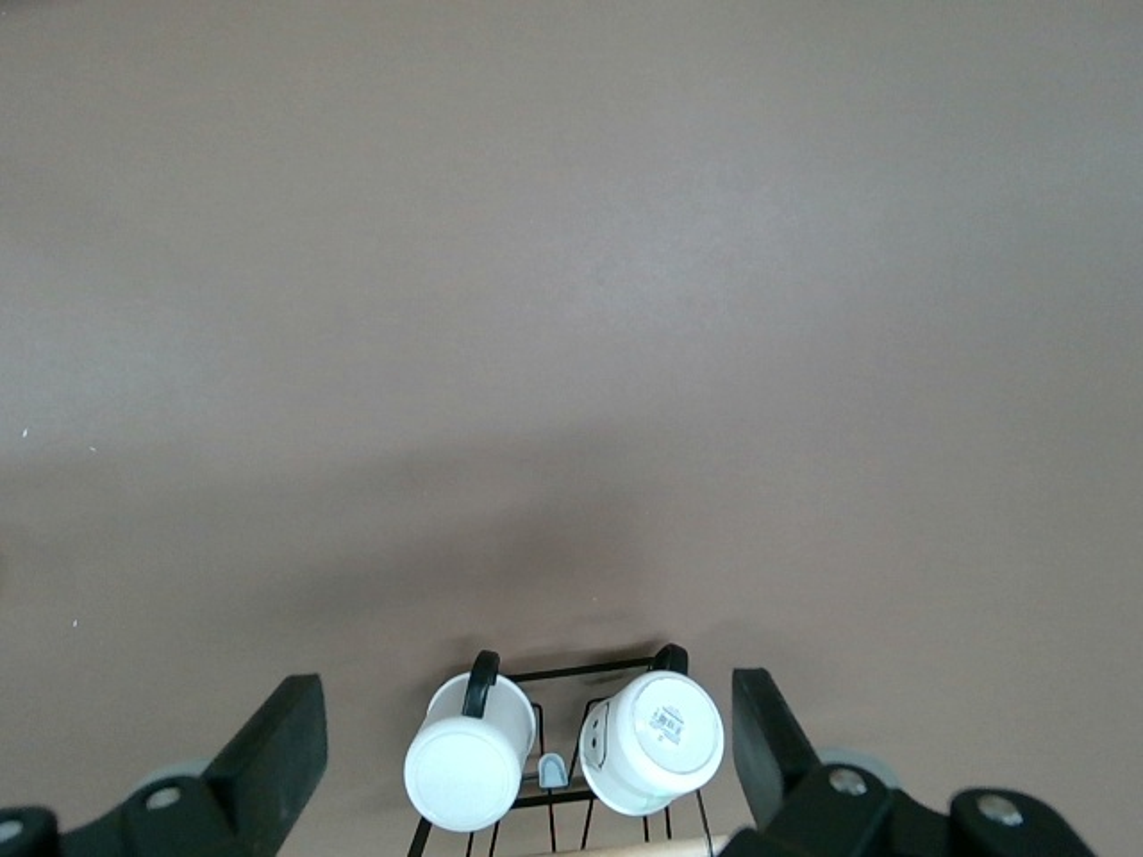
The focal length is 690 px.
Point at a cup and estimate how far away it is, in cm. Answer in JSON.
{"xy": [467, 757], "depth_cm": 50.2}
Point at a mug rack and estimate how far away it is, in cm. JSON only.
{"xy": [672, 659], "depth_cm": 57.6}
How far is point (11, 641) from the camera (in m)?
0.662
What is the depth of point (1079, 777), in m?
0.661
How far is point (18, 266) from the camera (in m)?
0.608
